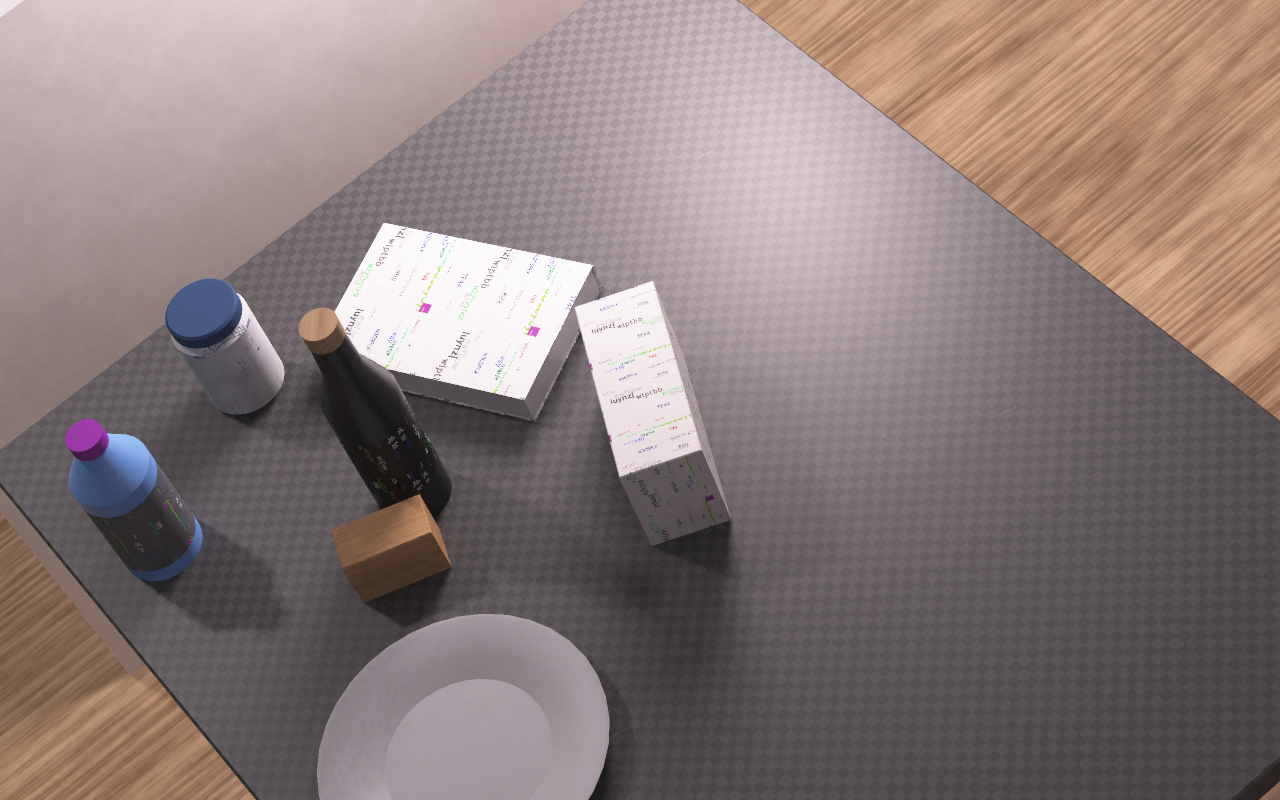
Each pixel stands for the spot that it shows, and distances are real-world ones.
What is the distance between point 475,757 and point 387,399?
0.900ft

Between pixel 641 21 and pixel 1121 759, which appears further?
pixel 641 21

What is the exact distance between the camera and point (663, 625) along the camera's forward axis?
7.208 feet

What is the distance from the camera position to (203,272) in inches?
111.98

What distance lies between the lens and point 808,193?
7.869 feet

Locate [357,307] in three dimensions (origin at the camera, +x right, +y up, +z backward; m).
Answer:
(-0.231, 0.076, -2.409)

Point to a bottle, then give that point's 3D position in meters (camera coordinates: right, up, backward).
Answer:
[373,419], at (-0.199, -0.015, -2.196)

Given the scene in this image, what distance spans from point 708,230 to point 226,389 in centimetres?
41.2

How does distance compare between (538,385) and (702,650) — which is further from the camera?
(538,385)

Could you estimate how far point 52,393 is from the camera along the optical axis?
9.229ft

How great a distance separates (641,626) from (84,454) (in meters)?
0.44

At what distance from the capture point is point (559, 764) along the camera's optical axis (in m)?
2.14

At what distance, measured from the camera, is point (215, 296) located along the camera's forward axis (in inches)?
92.47

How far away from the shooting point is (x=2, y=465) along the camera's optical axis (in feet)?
8.04

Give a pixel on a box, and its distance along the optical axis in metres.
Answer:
(651,414), 2.188 metres

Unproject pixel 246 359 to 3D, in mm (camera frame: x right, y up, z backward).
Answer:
(-316, 33, -2364)

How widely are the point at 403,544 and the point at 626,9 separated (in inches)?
23.02

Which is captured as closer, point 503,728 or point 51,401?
point 503,728

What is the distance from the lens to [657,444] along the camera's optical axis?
2.17 m
